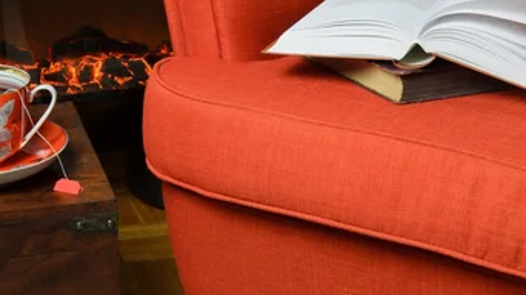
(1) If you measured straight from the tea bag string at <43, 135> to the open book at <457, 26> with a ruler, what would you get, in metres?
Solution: Close to 0.36 m.
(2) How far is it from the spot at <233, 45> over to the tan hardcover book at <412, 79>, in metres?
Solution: Estimated: 0.21 m.
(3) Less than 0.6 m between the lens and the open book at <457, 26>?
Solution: No
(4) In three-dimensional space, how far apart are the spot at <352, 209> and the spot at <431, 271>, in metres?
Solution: Estimated: 0.08 m.
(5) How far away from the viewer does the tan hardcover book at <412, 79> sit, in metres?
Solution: 1.44 m, roughly.
